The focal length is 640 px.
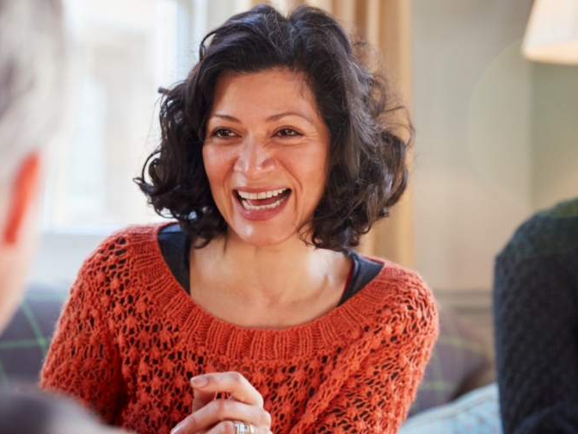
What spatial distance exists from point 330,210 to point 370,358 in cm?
21

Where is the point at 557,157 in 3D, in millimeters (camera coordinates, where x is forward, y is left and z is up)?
(1416, -602, 134)

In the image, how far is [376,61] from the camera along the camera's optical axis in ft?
3.36

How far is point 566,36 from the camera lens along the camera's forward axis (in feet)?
3.94

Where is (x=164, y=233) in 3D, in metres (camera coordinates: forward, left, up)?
(0.97, 0.19, -0.03)

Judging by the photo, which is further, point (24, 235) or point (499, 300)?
point (499, 300)

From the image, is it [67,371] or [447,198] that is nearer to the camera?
[67,371]

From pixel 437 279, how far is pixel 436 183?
253 millimetres

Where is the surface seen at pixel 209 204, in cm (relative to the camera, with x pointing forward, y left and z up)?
(94, 12, 2)

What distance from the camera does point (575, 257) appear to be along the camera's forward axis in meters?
0.90

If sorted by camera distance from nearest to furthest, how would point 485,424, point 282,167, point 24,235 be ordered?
point 24,235
point 282,167
point 485,424

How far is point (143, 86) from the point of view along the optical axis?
3.88 ft

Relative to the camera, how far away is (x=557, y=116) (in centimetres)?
146

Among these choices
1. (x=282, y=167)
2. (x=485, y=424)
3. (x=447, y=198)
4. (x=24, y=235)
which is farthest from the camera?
(x=447, y=198)

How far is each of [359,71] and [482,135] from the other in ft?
2.46

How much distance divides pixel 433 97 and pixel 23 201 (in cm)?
135

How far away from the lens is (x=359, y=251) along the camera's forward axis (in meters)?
1.47

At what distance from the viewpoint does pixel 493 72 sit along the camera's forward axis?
1.49 meters

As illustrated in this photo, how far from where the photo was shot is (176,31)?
124 centimetres

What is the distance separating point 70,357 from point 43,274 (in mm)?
247

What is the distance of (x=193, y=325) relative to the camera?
2.84ft

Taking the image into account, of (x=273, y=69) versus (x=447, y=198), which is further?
(x=447, y=198)

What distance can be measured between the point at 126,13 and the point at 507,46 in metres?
0.84
